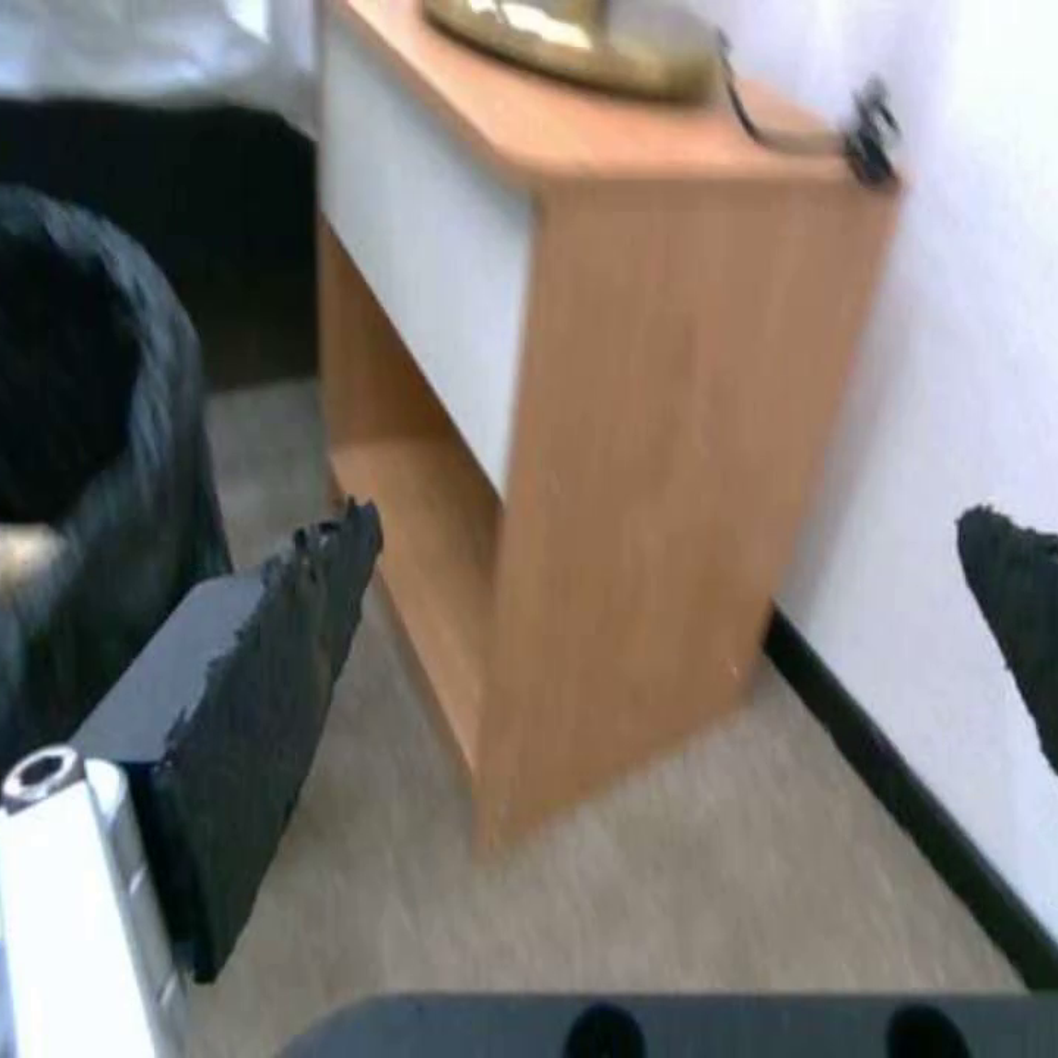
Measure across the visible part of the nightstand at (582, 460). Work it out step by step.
True size ≈ 51.2 cm
Opposite edges: (323, 383), (798, 524)
Apparent size = √((798 - 323)² + (524 - 383)²) = 495 px
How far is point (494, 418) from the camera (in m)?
0.465
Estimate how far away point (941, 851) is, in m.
0.688
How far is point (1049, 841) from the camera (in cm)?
59.4
